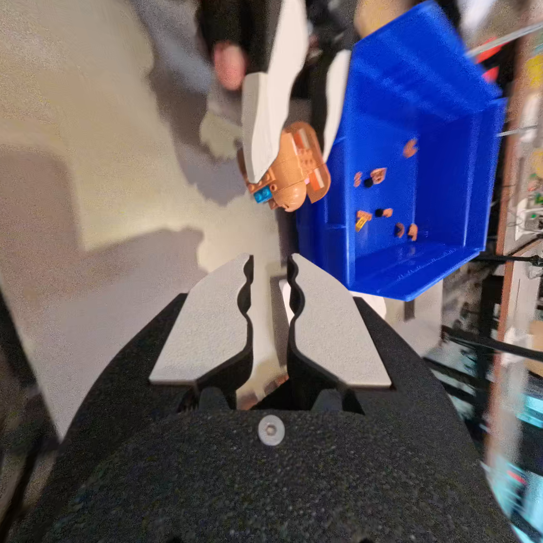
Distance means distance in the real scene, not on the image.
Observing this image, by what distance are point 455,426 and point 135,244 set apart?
0.24 meters

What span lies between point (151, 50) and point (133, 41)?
0.53 inches

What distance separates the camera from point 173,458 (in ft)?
0.15

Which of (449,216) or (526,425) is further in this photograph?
(526,425)

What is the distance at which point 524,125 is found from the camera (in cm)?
115.8

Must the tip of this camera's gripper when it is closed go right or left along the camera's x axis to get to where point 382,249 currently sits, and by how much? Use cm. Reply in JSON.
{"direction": "right", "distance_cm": 17.6}

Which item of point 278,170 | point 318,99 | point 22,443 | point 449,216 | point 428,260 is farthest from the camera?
point 449,216

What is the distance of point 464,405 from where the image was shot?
2862 millimetres

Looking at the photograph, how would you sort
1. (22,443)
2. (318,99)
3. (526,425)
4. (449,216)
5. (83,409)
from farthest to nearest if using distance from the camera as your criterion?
(526,425) → (449,216) → (22,443) → (318,99) → (83,409)

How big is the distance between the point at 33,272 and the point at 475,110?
21.52 inches

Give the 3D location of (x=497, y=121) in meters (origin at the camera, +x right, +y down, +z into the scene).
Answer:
(0.317, -0.210, 0.319)

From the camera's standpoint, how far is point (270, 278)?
301mm

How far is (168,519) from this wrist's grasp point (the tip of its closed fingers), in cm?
11.9

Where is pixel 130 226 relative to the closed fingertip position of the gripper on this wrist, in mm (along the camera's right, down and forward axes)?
(-130, -32, 65)

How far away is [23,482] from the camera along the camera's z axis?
23.3 centimetres

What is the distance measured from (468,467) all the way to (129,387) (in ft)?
0.27

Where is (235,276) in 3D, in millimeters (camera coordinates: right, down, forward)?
(-17, 2, 106)

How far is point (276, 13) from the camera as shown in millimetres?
110

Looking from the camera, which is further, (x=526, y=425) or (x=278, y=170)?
(x=526, y=425)

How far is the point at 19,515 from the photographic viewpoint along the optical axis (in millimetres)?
307

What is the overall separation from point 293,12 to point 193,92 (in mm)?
142

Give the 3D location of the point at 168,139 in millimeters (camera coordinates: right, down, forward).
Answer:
(-98, -125, 216)

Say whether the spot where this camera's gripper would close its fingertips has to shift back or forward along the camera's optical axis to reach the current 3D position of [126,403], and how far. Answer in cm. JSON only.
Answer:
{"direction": "back", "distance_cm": 8.7}

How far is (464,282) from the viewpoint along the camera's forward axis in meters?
2.87

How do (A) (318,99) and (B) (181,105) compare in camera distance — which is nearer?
(A) (318,99)

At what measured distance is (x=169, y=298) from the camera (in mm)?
236

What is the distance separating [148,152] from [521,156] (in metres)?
1.81
